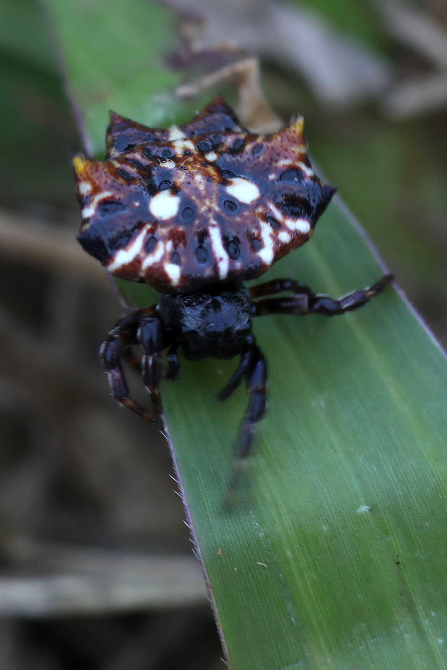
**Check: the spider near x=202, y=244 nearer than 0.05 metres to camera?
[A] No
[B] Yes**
[B]

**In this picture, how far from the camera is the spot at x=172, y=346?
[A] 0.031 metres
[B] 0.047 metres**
[A]

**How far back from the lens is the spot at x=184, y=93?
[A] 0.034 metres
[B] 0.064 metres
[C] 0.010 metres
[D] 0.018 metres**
[A]

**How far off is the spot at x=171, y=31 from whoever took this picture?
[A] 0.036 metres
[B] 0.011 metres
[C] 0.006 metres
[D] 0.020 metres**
[A]

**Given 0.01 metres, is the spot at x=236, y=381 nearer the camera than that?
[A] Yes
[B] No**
[B]

